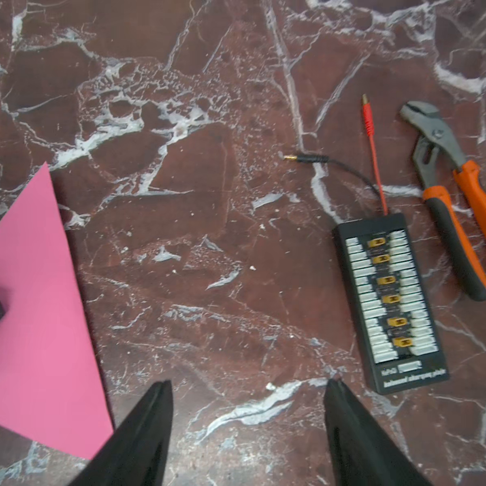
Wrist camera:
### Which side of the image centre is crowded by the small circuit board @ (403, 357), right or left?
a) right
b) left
a)

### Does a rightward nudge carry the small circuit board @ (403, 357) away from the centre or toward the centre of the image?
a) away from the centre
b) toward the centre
a)

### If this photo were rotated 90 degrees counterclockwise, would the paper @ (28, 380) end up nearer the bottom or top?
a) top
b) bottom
b)

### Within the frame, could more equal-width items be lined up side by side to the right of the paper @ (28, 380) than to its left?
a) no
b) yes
b)

